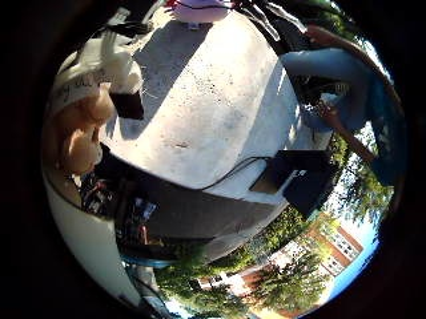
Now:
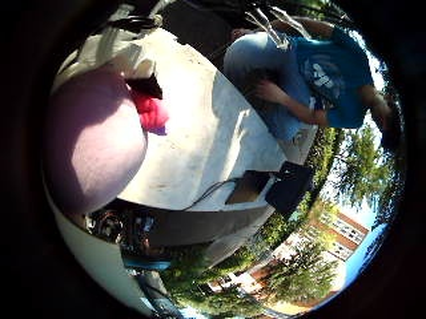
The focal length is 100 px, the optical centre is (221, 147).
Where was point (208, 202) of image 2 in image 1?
[231, 184]
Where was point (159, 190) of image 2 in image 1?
[177, 151]
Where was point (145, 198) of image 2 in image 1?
[155, 161]
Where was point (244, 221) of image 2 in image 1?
[248, 221]
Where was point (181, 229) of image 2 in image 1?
[184, 220]
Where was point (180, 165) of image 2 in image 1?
[214, 118]
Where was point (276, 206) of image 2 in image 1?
[297, 203]
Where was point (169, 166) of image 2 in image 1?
[201, 116]
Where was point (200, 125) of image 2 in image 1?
[246, 76]
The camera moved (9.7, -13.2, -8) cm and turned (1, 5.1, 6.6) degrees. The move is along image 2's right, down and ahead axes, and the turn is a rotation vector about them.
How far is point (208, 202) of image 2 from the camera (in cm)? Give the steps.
Same point in image 1: (231, 184)
Lens distortion: too large to triangulate
Depth ≈ 48.5 cm
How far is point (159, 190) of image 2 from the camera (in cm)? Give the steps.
Same point in image 1: (177, 151)
Lens distortion: too large to triangulate
Depth ≈ 32.6 cm
